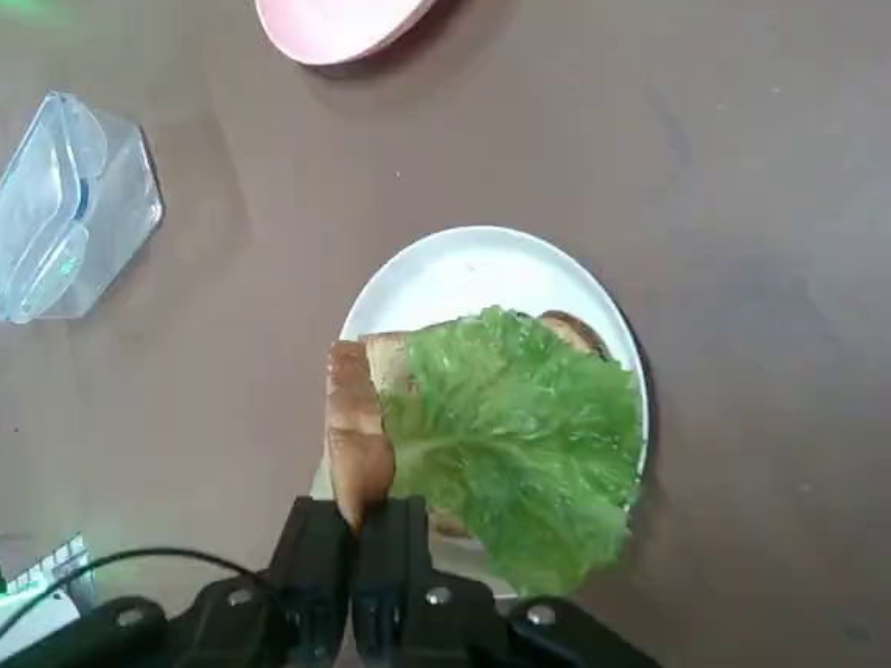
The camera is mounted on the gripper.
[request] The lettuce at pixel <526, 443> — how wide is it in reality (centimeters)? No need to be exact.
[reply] Just about 12 cm.
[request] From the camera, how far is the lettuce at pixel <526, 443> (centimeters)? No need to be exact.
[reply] The camera is 26 cm from the lettuce at pixel <526, 443>.
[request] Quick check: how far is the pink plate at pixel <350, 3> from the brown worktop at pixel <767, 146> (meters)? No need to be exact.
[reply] That's roughly 0.27 m.
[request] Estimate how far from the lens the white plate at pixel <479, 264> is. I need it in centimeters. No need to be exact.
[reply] I'd say 32 cm.
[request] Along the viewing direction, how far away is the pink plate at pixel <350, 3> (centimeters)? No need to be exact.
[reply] Depth: 39 cm.
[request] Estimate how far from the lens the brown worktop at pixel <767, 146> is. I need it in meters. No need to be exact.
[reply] Maybe 0.24 m.
